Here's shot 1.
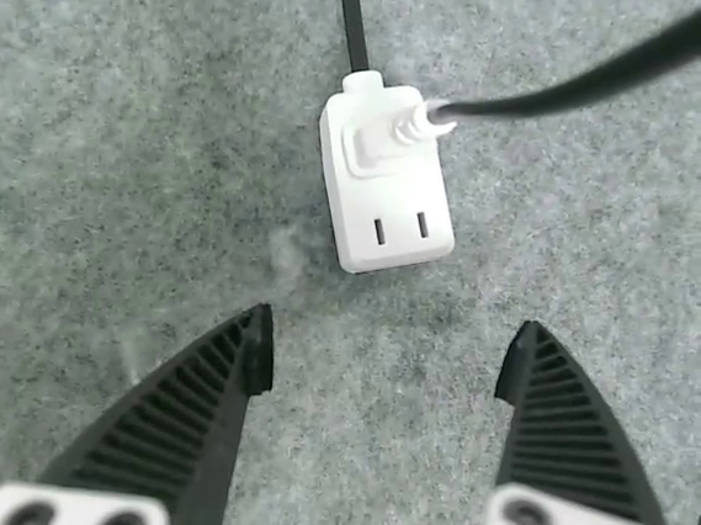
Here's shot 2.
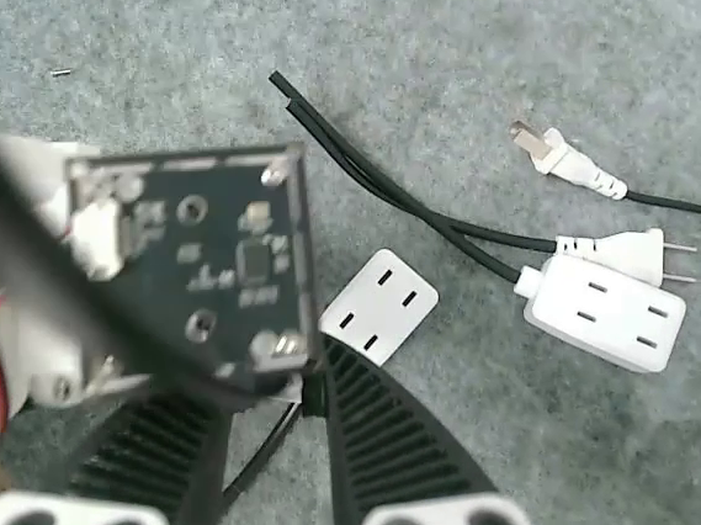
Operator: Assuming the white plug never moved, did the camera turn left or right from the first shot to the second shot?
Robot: left
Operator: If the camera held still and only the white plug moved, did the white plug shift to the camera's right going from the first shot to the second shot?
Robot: yes
